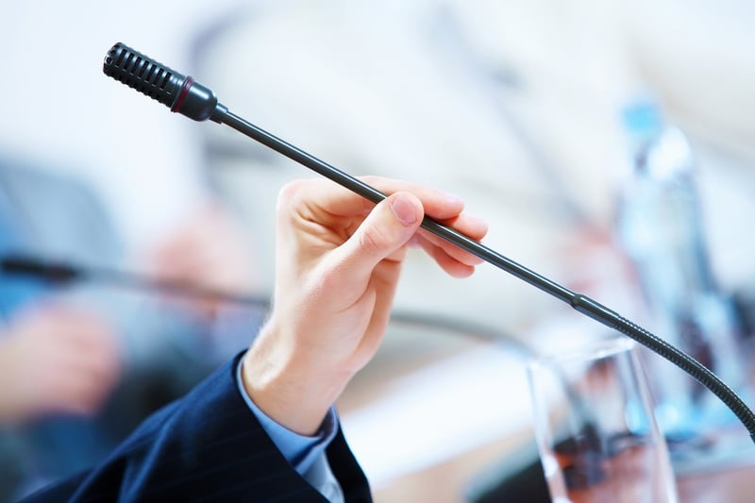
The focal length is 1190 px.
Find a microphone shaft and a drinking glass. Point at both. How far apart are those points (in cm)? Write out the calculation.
Microphone shaft: at (379, 196), depth ~ 60.1 cm
Drinking glass: at (599, 427), depth ~ 65.3 cm
Offset across the image ~ 17.3 cm
Depth offset = 65.3 - 60.1 = 5.2 cm
Straight-line distance = sqrt(offset across the image**2 + depth offset**2) = sqrt(17.3**2 + 5.2**2) = 18.1 cm
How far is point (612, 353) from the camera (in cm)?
66.0
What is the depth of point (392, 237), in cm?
60.1
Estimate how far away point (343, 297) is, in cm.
65.1
